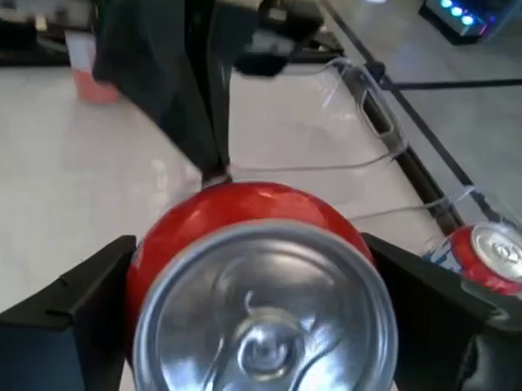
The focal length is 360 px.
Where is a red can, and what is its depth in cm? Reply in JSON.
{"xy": [257, 292], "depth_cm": 7.4}
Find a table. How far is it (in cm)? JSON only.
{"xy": [16, 163], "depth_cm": 42.8}
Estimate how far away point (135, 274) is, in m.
0.085
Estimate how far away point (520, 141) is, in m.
2.078
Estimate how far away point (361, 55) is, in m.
2.345
